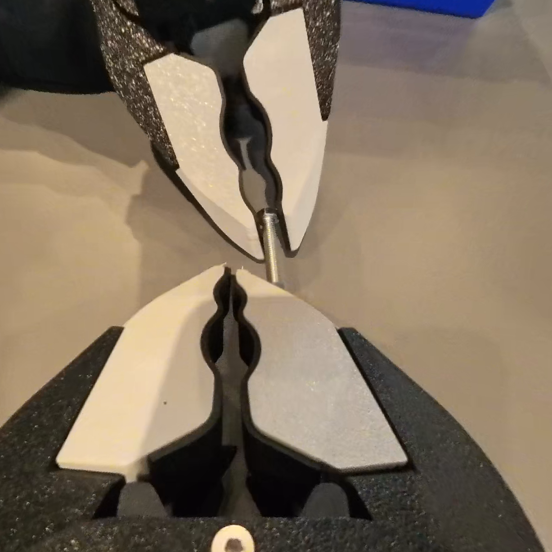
Operator: I want to know how far the bolt located at (270, 251) is from the camera. [mm] A rough figure will do.
Robot: 160mm.
Operator: camera distance: the point at (45, 410) less than the point at (543, 98)?
Robot: Yes.
Operator: In terms of distance to the camera, which is greater: the point at (519, 258) or the point at (260, 3)?
Robot: The point at (519, 258).
Operator: So how far away from us is the point at (536, 138) in this picture (mm)? A rough figure will do.
Robot: 283mm.
Operator: Is the point at (385, 197) located more distant from the camera compared to the point at (75, 237)?
Robot: Yes.
